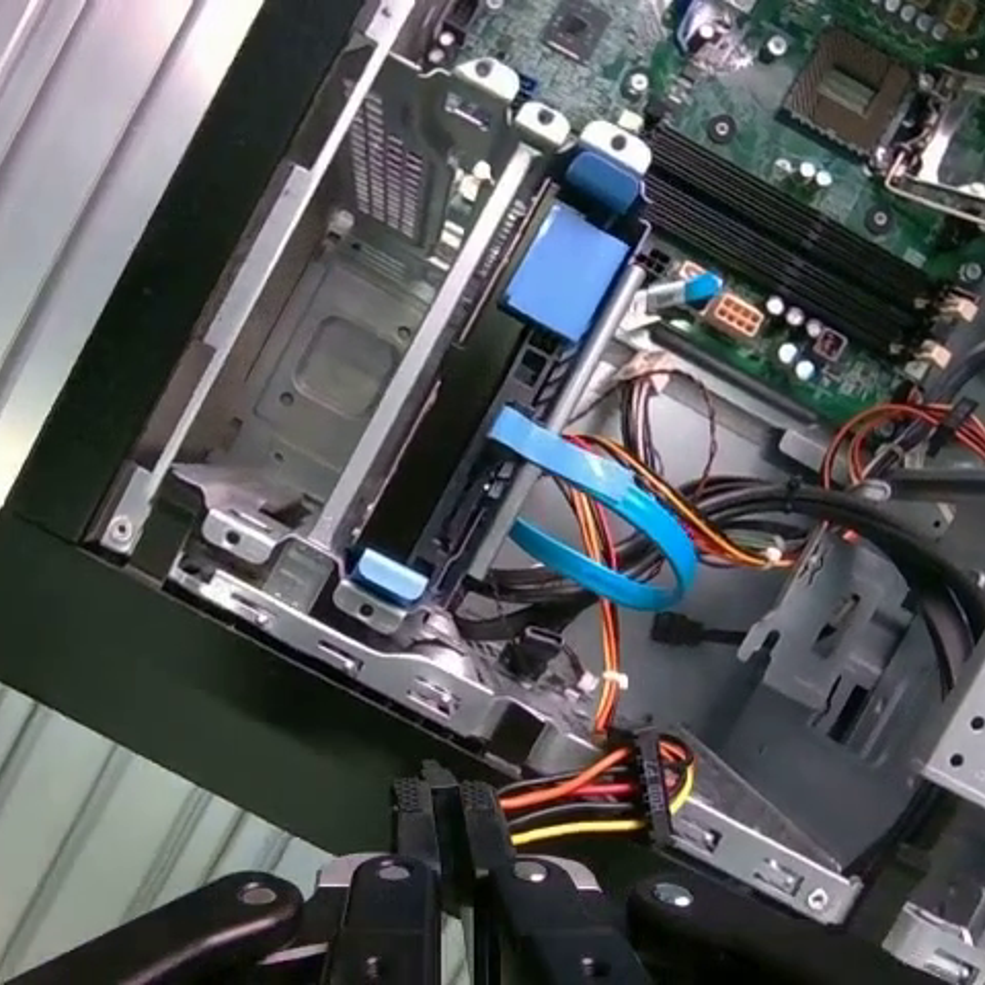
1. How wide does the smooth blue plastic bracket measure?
2.1 centimetres
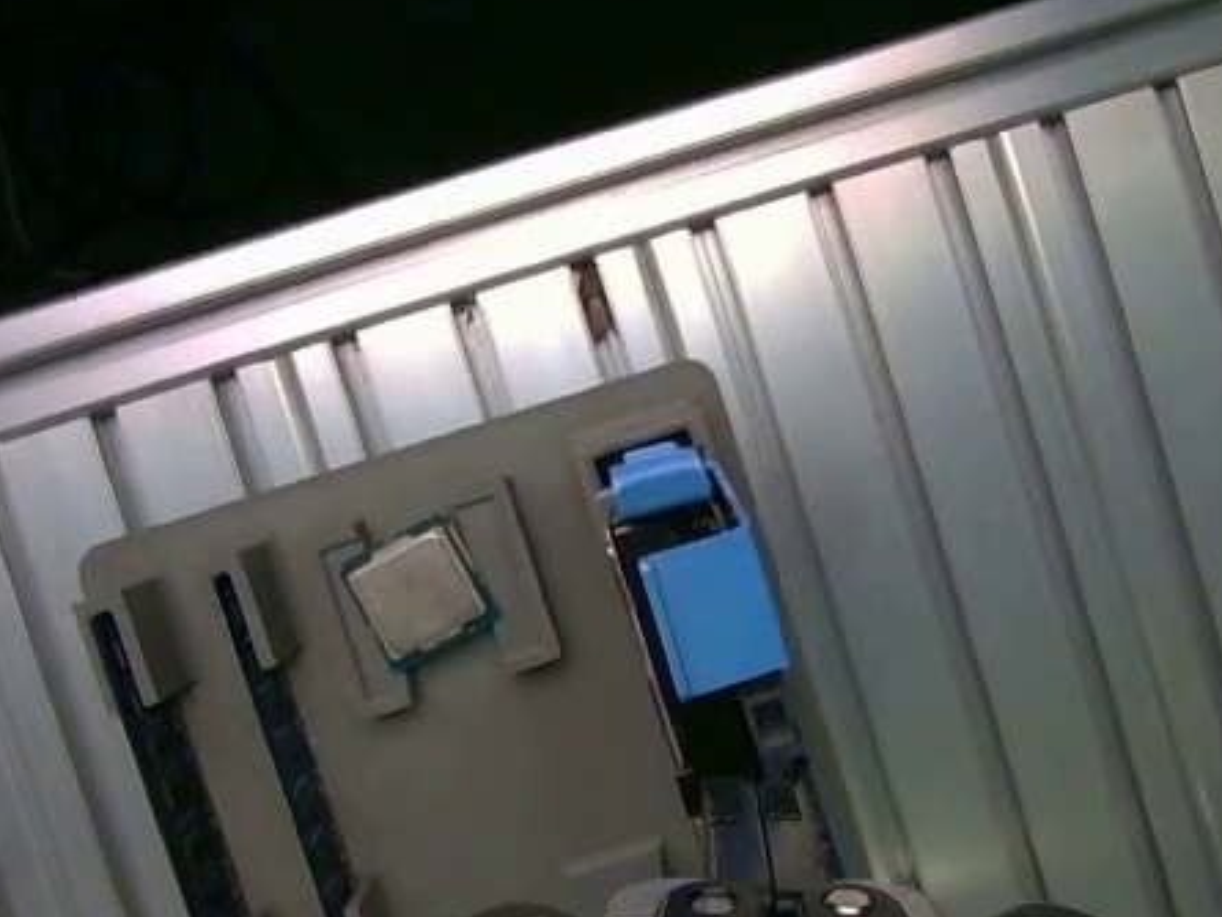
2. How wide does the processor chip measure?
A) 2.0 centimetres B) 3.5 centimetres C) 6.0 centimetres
B) 3.5 centimetres
